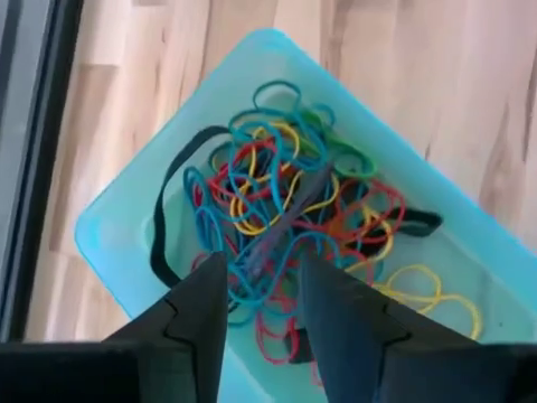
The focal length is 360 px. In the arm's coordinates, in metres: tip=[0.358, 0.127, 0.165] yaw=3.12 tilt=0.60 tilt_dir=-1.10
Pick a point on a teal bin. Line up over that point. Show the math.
Teal bin: pixel (533, 307)
Going straight down, the gripper lands at: (315, 268)
Error right in the image ~ 0.129 m
Error up in the image ~ -0.024 m
Image right, in the arm's axes = (cos(yaw), sin(yaw)) = (cos(3.12), sin(3.12)) = (-1.000, 0.022)
Image up, in the arm's axes = (-sin(yaw), cos(yaw)) = (-0.022, -1.000)
Move = error right * image right + error up * image up = 0.129 * (-1.000, 0.022) + (-0.024) * (-0.022, -1.000) = (-0.128, 0.027) m
New position = tip + move = (0.358, 0.127) + (-0.128, 0.027) = (0.230, 0.154) m
Distance to move = sqrt((-0.128)**2 + 0.027**2) = 0.131 m
Lined up already (within 0.02 m)? 0.131 >= 0.02, so no
